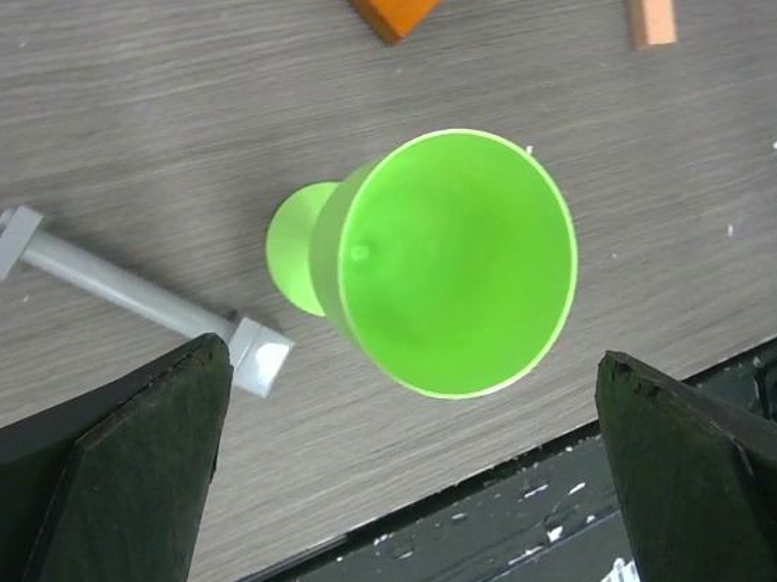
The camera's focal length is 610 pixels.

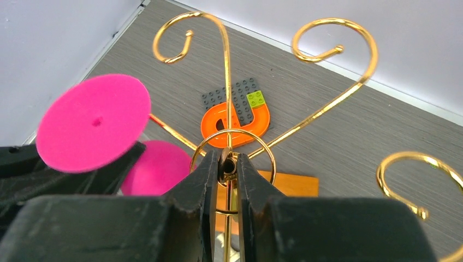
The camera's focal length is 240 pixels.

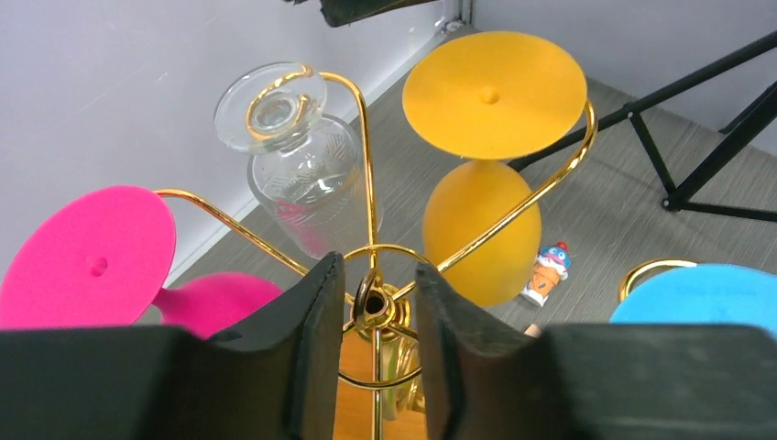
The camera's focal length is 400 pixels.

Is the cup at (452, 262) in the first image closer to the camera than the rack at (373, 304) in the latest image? no
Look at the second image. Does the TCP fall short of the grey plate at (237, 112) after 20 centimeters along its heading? yes
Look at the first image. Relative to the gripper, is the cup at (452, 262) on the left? no
